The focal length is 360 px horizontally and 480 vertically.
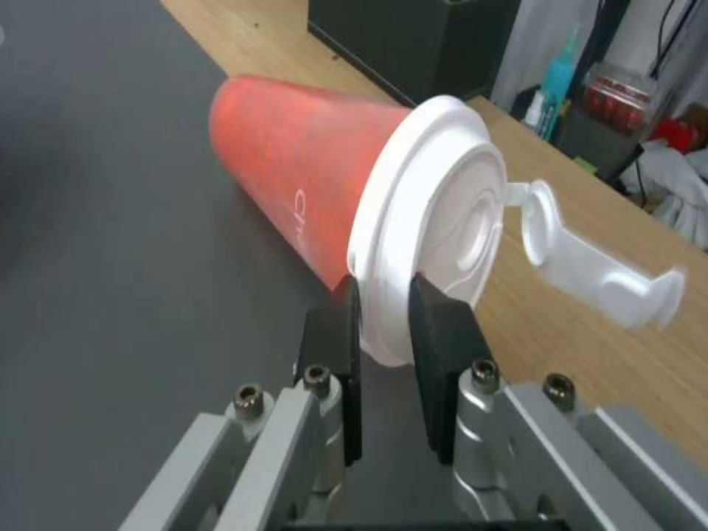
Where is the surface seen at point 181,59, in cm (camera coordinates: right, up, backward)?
(-18.2, 16.0, -36.6)

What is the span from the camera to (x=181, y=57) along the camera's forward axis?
0.368m

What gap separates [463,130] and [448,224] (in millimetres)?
28

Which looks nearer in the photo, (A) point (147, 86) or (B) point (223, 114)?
(B) point (223, 114)

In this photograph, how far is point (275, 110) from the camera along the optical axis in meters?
0.193

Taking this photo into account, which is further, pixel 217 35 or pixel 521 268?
pixel 217 35

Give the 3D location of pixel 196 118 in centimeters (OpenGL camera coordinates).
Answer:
(-14.2, 9.8, -31.4)

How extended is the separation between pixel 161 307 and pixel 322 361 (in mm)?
152

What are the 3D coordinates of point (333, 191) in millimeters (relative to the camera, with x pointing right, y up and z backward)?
(-10, 23, -146)

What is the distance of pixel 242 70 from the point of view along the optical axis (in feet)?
1.231

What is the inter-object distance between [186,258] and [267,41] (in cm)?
27.9

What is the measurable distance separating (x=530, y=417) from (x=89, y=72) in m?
0.410

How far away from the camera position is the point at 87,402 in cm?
17.0

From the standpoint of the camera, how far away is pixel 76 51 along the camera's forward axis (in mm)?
340

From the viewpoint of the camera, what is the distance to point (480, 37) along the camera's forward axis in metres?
0.377

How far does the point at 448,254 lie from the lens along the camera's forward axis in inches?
5.96

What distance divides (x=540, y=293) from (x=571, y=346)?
0.118 ft

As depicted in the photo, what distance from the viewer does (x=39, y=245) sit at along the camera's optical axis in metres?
0.215

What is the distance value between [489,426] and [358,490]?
10.5cm

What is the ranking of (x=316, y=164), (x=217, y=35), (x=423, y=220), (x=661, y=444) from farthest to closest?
(x=217, y=35)
(x=316, y=164)
(x=423, y=220)
(x=661, y=444)

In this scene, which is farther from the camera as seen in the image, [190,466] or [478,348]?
[478,348]

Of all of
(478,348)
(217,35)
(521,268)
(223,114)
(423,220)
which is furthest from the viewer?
(217,35)

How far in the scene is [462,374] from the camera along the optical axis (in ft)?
0.294
